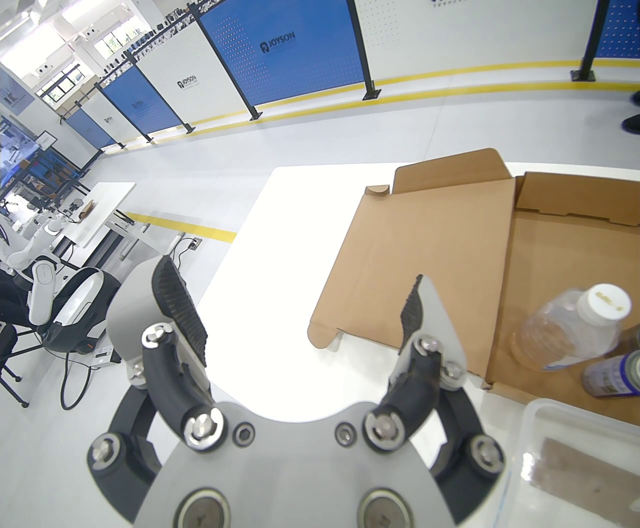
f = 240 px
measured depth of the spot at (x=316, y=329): 17 inches.
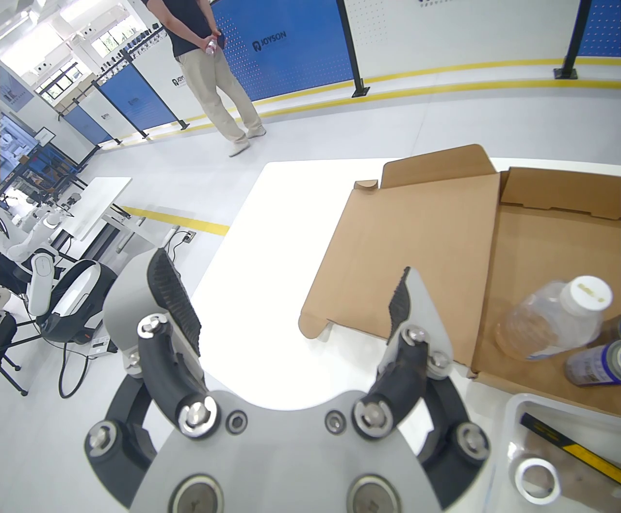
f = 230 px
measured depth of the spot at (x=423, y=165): 16 inches.
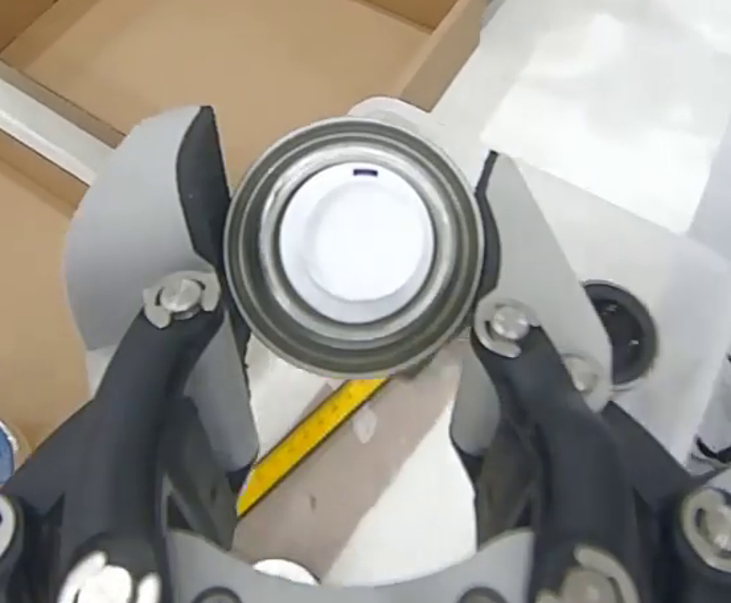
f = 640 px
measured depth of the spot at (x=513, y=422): 4 inches.
